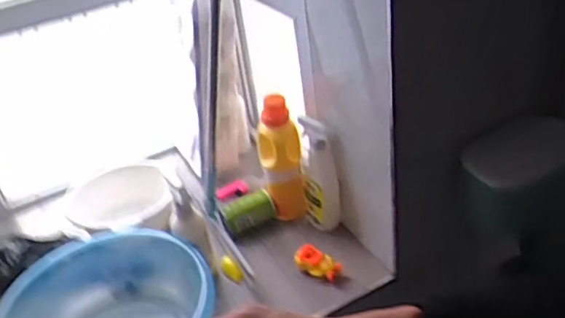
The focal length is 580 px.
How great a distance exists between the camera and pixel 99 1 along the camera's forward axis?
1324 millimetres

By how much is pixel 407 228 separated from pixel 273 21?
0.502m

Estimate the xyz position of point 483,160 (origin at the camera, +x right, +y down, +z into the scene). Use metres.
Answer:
(0.331, 0.002, 0.961)

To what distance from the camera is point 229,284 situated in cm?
116.9

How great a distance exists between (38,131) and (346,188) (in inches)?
31.27

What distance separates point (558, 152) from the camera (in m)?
0.965

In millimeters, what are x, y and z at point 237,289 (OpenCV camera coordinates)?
(-89, 260, 1161)

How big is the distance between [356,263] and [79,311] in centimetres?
55.1

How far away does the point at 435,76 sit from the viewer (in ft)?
3.792

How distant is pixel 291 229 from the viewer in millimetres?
1243

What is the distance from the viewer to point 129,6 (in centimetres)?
136.1

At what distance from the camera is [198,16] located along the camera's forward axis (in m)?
1.242

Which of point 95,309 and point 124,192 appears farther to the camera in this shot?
point 124,192

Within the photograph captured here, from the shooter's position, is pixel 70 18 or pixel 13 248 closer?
pixel 13 248

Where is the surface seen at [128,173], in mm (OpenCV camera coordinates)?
(-372, 34, 1408)

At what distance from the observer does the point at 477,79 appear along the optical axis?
1.178 m

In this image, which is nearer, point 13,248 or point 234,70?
point 13,248

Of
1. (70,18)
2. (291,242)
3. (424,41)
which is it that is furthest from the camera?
(70,18)

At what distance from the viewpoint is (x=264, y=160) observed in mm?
1218

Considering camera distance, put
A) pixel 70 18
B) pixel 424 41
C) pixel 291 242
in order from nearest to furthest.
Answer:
pixel 424 41
pixel 291 242
pixel 70 18

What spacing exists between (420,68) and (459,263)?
38.6cm

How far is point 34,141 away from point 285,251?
72.3 cm

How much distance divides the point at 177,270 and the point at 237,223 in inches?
6.69
